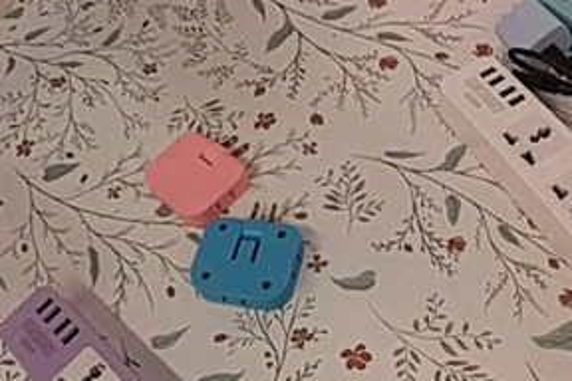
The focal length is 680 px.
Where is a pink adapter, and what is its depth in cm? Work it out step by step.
Location: (195, 177)
Endpoints: (171, 205), (225, 150)
Apparent size = sqrt((225 - 171)^2 + (205 - 150)^2) = 77 px
Actual size: about 5.5 cm
Distance = focal length * actual size / apparent size = 680 * 5.5 / 77 = 48.6 cm
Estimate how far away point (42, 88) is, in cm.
60.9
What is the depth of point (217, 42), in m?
0.58
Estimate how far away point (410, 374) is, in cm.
35.3
